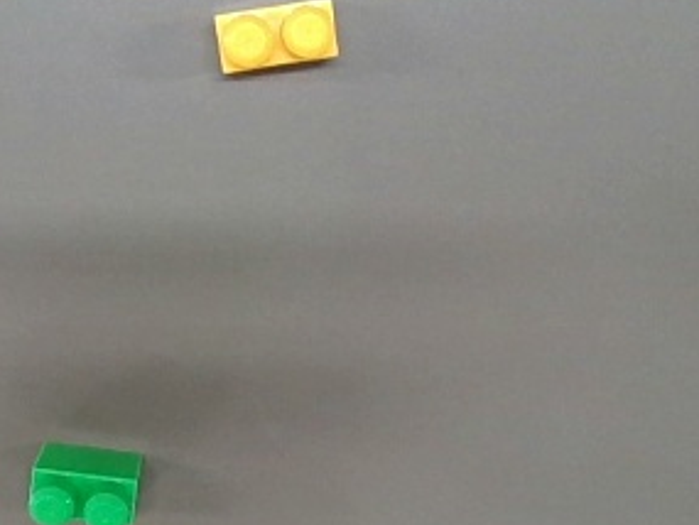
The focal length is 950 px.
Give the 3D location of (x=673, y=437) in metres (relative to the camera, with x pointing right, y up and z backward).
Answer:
(0.192, -0.106, -0.612)

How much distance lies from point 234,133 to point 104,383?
0.166 m

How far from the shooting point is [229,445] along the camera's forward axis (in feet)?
1.874

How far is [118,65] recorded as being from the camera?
51.0 centimetres

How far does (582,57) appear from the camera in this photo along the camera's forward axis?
549mm

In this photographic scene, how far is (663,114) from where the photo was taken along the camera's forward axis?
0.564 m

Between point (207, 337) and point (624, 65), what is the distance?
0.918 ft

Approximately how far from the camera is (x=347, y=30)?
52.6 centimetres

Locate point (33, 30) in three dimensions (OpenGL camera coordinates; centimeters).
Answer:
(-17.3, 12.7, -49.8)

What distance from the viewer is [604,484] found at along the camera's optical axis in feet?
2.011

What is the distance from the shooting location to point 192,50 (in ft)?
1.688

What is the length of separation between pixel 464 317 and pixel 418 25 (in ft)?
0.559

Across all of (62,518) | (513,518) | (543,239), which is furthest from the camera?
(513,518)

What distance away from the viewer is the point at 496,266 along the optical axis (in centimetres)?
57.0

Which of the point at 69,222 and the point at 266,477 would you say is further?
the point at 266,477

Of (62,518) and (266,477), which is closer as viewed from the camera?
(62,518)

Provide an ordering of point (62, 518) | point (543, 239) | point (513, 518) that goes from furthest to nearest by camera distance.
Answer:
point (513, 518) > point (543, 239) > point (62, 518)

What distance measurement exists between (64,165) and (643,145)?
32.7 cm

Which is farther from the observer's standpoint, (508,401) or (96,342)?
(508,401)

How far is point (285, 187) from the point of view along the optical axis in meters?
0.540

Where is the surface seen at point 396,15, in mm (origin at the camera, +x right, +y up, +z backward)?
(24, 135, -528)

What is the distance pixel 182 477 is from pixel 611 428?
261mm

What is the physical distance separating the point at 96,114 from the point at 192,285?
0.368ft
